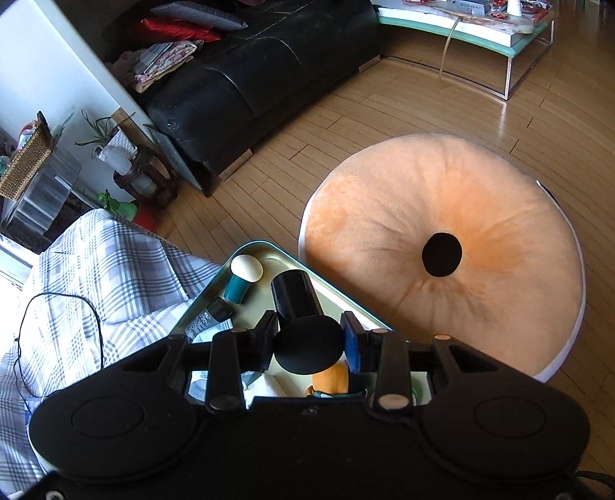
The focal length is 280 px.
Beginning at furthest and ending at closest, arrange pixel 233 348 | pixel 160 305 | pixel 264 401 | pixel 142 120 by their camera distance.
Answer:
pixel 142 120 > pixel 160 305 > pixel 233 348 > pixel 264 401

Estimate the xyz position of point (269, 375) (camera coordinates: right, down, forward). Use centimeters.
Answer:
(-4.2, 13.2, 28.1)

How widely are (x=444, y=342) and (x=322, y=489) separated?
6.5 cm

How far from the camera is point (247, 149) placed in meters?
1.029

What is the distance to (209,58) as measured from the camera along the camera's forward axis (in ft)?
2.921

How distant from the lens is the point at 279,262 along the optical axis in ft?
1.140

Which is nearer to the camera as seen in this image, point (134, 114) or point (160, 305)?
point (160, 305)

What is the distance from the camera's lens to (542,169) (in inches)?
26.28

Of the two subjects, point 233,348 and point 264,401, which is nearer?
point 264,401

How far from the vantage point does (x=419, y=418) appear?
0.163ft

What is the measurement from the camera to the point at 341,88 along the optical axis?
3.665 feet

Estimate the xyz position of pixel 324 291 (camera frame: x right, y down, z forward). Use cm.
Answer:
(1.6, 4.4, 30.8)

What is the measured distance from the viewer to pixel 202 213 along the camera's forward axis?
1.029m

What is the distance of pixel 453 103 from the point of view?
892mm

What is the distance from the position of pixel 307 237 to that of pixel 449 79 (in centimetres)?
111.4

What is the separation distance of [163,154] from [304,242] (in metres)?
0.961

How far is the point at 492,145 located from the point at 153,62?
1.319 meters

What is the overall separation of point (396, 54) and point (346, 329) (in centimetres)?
147.5

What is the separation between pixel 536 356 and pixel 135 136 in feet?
4.315

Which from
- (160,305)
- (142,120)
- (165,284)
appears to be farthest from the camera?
(142,120)

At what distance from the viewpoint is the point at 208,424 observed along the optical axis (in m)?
0.049

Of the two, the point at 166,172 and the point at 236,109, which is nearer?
the point at 236,109

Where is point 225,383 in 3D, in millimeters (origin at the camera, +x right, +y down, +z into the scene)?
(-21, 33, 64)
